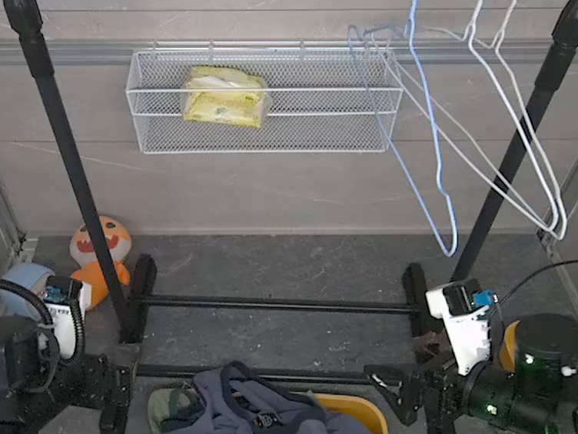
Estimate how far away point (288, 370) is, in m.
1.022
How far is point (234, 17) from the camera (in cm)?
90.2
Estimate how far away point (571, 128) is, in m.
1.071
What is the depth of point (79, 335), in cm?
56.3
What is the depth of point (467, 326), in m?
0.568
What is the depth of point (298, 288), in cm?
114.4
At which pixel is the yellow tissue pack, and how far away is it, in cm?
(214, 94), 87.9 cm
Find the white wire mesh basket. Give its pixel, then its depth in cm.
(198, 101), 88.3 cm
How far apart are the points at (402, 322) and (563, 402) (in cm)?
60.3
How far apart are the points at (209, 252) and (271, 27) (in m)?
0.487
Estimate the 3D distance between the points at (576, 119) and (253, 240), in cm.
66.5
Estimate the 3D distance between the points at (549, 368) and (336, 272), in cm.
69.7
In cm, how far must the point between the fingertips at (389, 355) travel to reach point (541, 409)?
18.4
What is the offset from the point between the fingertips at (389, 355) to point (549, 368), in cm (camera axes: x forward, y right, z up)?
-18.7, 9.2, 1.2
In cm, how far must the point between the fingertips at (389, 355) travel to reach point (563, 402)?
21.0
